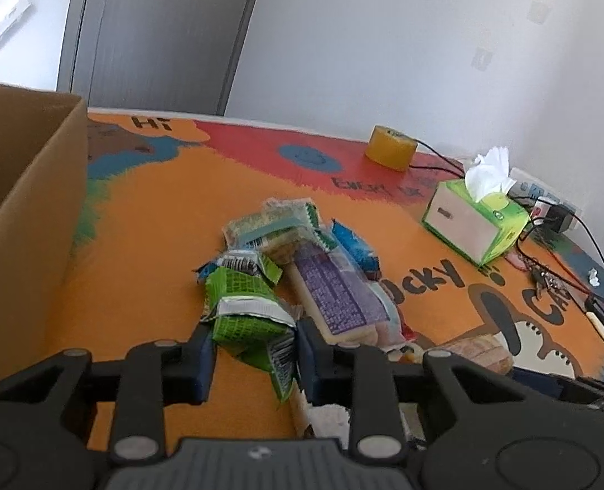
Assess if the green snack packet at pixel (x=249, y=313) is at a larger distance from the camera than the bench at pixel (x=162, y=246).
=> no
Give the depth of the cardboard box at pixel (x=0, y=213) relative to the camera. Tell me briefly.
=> The cardboard box at pixel (x=0, y=213) sits about 112 mm away.
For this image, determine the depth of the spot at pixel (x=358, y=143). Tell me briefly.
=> Maybe 715 mm.
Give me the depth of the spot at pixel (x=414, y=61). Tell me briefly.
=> Around 1055 mm.
